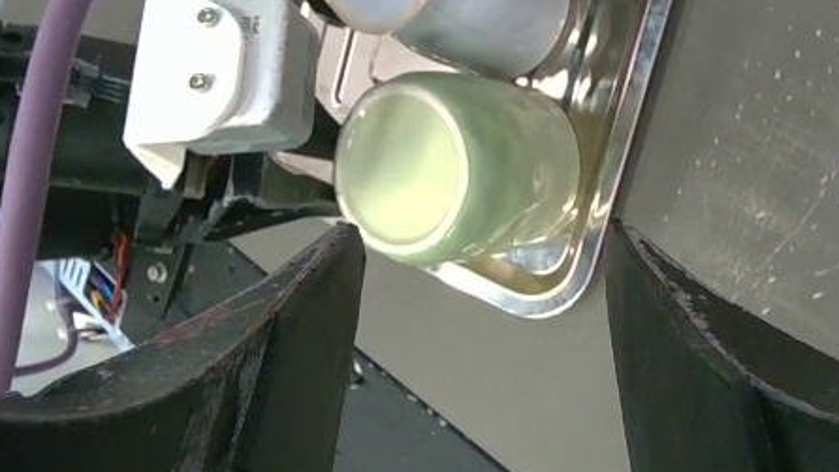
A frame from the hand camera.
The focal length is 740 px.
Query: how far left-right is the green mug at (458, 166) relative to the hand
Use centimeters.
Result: 1.4 centimetres left
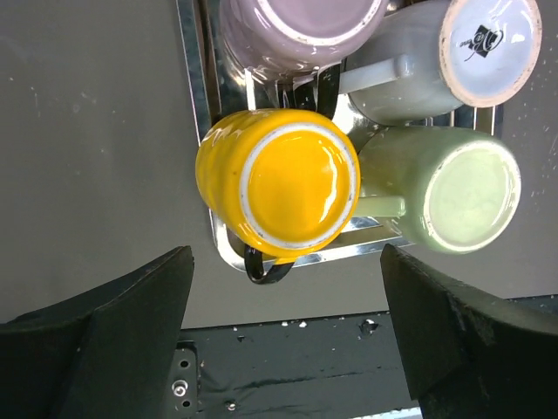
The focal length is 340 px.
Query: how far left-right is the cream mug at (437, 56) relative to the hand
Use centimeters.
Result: 8.0 centimetres right
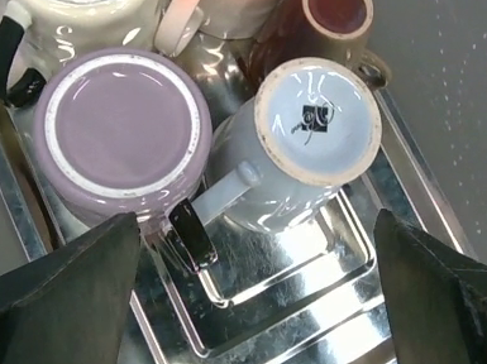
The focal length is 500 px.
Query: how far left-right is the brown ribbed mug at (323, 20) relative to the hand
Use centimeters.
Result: 3.6 centimetres right
